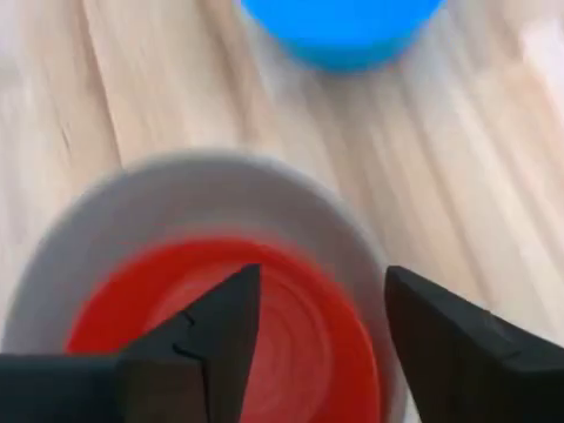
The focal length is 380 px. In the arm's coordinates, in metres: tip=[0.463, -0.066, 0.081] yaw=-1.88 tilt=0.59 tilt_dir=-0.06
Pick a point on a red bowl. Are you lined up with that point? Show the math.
Red bowl: pixel (314, 374)
Going straight down, the gripper lands at: (345, 286)
Offset right in the picture ≈ -0.015 m
Offset up in the picture ≈ -0.041 m
Picture right, in the arm's axes = (cos(yaw), sin(yaw)) = (cos(-1.88), sin(-1.88)) = (-0.304, -0.953)
Picture up, in the arm's axes = (-sin(yaw), cos(yaw)) = (0.953, -0.304)
Move = offset right × picture right + offset up × picture up = -0.015 × (-0.304, -0.953) + (-0.041) × (0.953, -0.304) = (-0.035, 0.027) m
Target = tip + move = (0.463, -0.066) + (-0.035, 0.027) = (0.428, -0.039) m
Distance to move = √((-0.035)² + 0.027²) = 0.044 m
Lined up (within 0.02 m)? 0.044 ≥ 0.02, so no
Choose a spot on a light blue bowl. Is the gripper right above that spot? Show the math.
Light blue bowl: pixel (346, 35)
Going straight down, the gripper lands at: (345, 286)
Offset right in the picture ≈ 0.004 m
Offset up in the picture ≈ 0.125 m
Picture right, in the arm's axes = (cos(yaw), sin(yaw)) = (cos(-1.88), sin(-1.88)) = (-0.304, -0.953)
Picture up, in the arm's axes = (-sin(yaw), cos(yaw)) = (0.953, -0.304)
Move = offset right × picture right + offset up × picture up = 0.004 × (-0.304, -0.953) + 0.125 × (0.953, -0.304) = (0.118, -0.042) m
Target = tip + move = (0.463, -0.066) + (0.118, -0.042) = (0.581, -0.108) m
Distance to move = √(0.118² + (-0.042)²) = 0.125 m
Lined up (within 0.02 m)? 0.125 ≥ 0.02, so no
